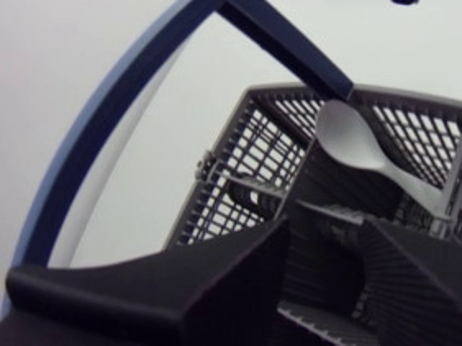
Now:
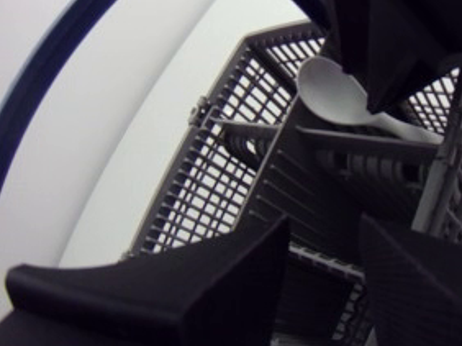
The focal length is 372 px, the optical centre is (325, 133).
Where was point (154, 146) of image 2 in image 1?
[145, 180]
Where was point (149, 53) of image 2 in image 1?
hidden
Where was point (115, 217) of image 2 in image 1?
[111, 249]
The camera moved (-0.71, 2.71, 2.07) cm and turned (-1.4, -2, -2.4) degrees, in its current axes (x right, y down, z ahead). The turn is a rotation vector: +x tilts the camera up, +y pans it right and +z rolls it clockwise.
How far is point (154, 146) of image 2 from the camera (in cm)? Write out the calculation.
Match in image 1: (145, 180)
Lens distortion: too large to triangulate
Depth ≈ 47.2 cm
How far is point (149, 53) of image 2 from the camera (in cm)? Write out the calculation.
Match in image 1: hidden, so can't triangulate
Depth ≈ 59.3 cm
